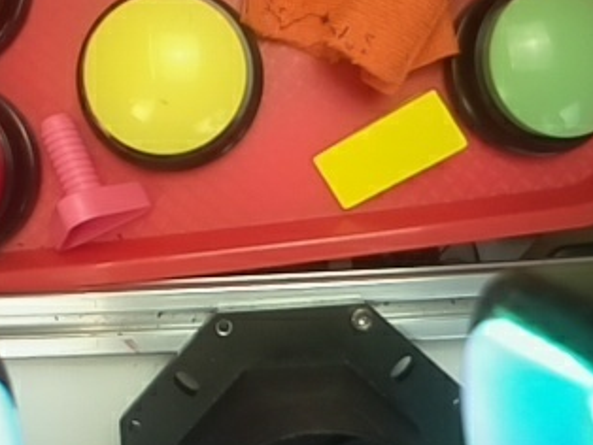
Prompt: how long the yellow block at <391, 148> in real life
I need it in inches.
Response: 2.6

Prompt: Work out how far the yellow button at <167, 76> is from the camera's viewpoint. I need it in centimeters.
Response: 27.1

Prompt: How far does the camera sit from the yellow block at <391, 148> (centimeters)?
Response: 28.9

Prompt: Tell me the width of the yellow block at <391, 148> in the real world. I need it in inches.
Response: 1.2

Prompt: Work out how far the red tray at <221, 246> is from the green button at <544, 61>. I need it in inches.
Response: 6.6

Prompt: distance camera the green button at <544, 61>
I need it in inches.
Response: 10.7

